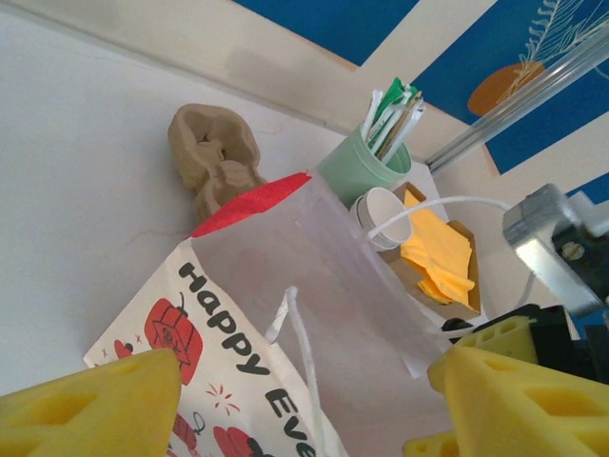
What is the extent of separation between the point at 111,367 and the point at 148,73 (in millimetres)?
584

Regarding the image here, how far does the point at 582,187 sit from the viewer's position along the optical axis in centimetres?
74.9

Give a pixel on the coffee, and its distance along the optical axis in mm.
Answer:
[381,218], 505 mm

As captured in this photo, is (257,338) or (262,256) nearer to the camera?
(257,338)

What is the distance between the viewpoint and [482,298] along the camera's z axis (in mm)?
878

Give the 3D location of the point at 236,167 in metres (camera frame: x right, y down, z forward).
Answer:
(-0.086, -0.076, 0.467)

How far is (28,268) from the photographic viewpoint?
0.355 metres

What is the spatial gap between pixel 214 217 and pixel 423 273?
508mm

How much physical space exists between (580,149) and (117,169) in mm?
858

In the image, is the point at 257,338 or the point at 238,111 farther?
the point at 238,111

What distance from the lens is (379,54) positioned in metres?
0.688

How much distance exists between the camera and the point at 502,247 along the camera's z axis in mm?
857

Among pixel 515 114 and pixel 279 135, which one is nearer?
pixel 279 135

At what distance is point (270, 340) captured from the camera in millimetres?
178

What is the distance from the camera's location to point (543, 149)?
816 millimetres

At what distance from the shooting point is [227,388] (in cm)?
20.1

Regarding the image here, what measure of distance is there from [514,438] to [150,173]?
493mm

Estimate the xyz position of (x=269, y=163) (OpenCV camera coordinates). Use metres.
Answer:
(-0.059, -0.108, 0.625)
